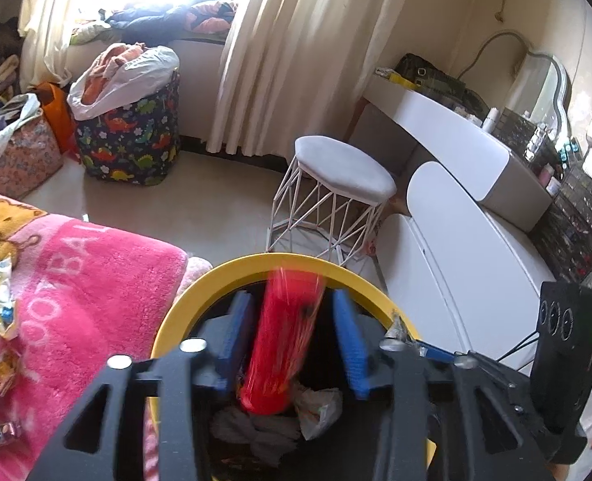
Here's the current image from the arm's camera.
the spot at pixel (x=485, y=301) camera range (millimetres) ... 374
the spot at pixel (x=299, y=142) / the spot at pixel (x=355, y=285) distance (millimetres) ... 598
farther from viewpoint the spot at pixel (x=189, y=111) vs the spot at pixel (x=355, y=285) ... spot at pixel (x=189, y=111)
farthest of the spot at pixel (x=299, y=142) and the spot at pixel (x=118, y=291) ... spot at pixel (x=299, y=142)
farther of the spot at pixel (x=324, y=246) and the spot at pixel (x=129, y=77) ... spot at pixel (x=324, y=246)
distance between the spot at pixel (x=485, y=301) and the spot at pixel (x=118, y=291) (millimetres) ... 567
